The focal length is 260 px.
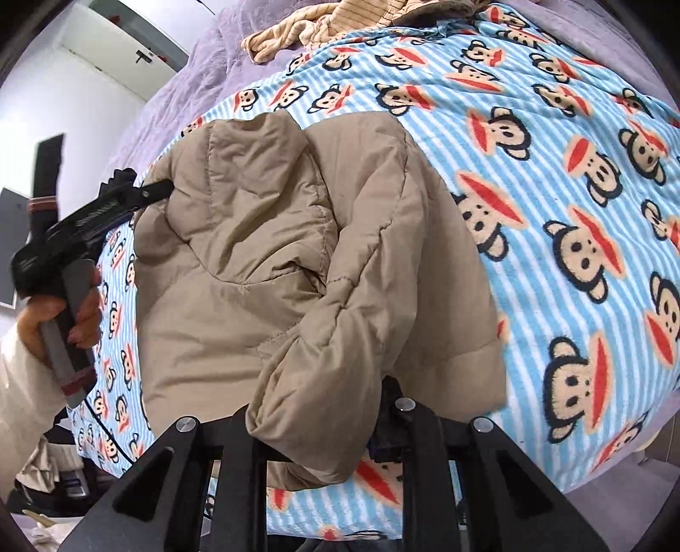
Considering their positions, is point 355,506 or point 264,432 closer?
point 264,432

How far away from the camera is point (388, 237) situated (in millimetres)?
105

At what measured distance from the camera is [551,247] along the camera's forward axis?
0.496ft

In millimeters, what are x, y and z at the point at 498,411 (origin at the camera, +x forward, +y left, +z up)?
(140, -115, -84)

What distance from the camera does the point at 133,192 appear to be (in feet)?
0.423

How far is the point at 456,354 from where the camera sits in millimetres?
157

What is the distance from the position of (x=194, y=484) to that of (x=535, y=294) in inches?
8.68

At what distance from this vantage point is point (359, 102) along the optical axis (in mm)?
277

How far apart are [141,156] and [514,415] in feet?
3.372

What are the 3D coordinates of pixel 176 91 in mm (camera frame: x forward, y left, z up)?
(537, 501, 635)

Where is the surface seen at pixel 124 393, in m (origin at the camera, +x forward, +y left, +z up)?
(0.316, 0.358, -0.178)

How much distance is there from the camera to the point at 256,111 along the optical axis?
1.242ft

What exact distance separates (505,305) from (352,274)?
136 mm

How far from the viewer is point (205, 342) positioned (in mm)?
185

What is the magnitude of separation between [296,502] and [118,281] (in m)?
0.494

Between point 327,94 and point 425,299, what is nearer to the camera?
point 425,299

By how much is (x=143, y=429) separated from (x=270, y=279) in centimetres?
36.2

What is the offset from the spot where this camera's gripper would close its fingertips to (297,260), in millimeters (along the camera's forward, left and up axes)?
(34, 24, 55)

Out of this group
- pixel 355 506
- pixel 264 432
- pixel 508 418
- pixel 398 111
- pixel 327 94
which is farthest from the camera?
pixel 327 94

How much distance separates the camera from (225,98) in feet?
1.520

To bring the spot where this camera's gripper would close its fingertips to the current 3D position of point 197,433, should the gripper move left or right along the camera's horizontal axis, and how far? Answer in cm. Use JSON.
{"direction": "left", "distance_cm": 4.4}

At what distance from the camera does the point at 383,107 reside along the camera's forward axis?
0.256 metres

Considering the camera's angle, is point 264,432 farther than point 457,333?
No

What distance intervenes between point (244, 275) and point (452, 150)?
224 mm

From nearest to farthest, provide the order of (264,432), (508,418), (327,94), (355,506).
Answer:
(264,432)
(508,418)
(355,506)
(327,94)

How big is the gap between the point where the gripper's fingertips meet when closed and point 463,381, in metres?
0.090

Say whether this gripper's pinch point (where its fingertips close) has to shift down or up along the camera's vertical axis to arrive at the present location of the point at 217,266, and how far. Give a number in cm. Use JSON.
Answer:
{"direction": "up", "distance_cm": 5.5}
